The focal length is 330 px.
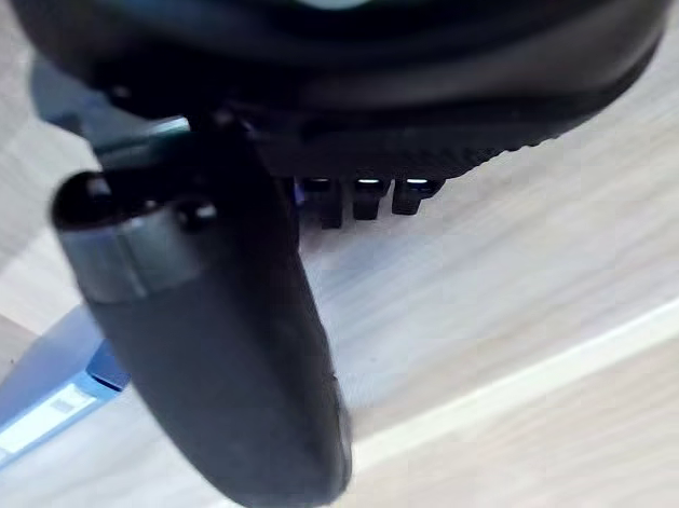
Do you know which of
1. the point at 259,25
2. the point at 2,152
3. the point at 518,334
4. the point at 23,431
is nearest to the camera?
the point at 259,25

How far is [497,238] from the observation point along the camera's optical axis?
13.3 cm

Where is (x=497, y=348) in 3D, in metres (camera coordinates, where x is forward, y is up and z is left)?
(0.106, -0.031, -0.052)

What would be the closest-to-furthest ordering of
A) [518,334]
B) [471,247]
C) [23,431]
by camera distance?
[518,334], [471,247], [23,431]

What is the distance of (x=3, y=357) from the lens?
45.9 cm

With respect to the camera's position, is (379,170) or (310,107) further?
(379,170)

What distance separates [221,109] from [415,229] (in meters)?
0.13

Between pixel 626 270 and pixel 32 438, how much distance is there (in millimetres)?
434

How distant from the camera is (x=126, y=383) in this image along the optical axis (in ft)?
0.91

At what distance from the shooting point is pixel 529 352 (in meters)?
0.10

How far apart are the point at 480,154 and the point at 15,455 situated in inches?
18.01

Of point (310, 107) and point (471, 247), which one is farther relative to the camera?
point (471, 247)

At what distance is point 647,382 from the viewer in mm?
81

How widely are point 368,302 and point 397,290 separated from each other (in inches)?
0.62

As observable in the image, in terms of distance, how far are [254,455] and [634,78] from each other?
102 mm

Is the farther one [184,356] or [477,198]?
[477,198]

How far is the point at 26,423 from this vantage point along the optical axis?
270 millimetres

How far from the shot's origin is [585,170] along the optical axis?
12.8 cm

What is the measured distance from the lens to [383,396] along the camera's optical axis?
0.12m

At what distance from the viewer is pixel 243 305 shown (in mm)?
53

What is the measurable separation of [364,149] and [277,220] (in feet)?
0.07

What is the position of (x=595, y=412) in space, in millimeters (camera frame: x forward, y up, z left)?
(84, -42, -68)

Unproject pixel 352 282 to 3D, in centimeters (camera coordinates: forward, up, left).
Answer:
(17.2, -1.5, -0.7)
